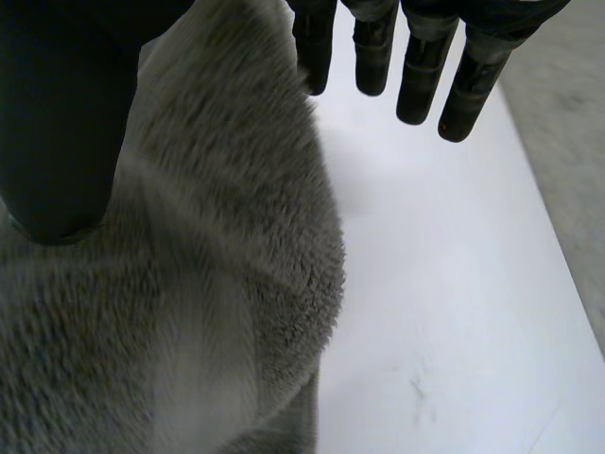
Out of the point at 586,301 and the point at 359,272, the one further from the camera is the point at 586,301.
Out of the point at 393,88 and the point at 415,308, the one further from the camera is the point at 393,88.
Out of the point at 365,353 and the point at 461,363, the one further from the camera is the point at 461,363.
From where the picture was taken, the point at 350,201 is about 277 millimeters away.
